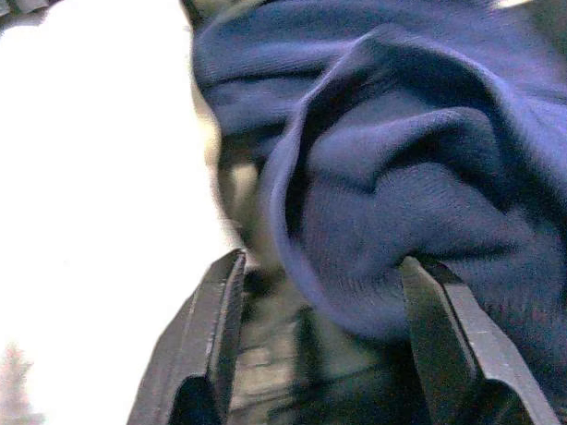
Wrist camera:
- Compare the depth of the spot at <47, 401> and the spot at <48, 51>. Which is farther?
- the spot at <48, 51>
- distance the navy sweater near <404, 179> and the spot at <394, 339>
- 0.045m
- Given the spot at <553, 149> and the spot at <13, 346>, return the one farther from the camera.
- the spot at <13, 346>
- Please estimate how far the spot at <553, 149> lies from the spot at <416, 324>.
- 0.053m
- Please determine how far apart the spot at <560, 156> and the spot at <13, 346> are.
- 0.155m
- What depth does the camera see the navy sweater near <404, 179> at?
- 0.101m
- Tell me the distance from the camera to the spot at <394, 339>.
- 0.106m
